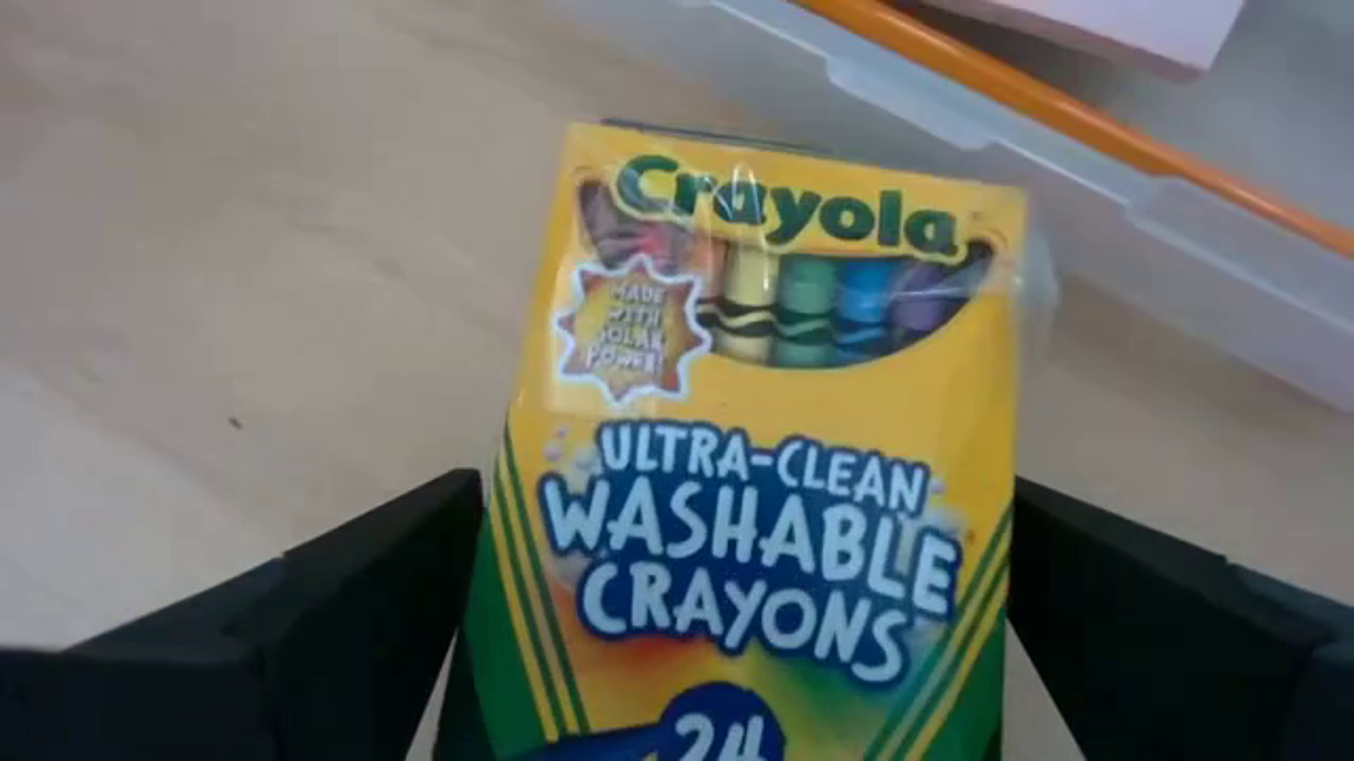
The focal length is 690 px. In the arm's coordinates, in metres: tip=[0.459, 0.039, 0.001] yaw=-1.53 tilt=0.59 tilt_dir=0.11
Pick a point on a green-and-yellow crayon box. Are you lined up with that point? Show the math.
Green-and-yellow crayon box: at (762, 423)
Spot straight below the gripper: (744, 499)
Error right in the image ≈ 0.002 m
Error up in the image ≈ 0.009 m
Image right, in the arm's axes = (cos(yaw), sin(yaw)) = (cos(-1.53), sin(-1.53)) = (0.041, -0.999)
Image up, in the arm's axes = (-sin(yaw), cos(yaw)) = (0.999, 0.041)
Move = error right × image right + error up × image up = 0.002 × (0.041, -0.999) + 0.009 × (0.999, 0.041) = (0.009, -0.002) m
Target = tip + move = (0.459, 0.039) + (0.009, -0.002) = (0.468, 0.037) m
Distance to move = √(0.009² + (-0.002)²) = 0.009 m
Lined up (within 0.02 m)? 0.009 < 0.02, so yes
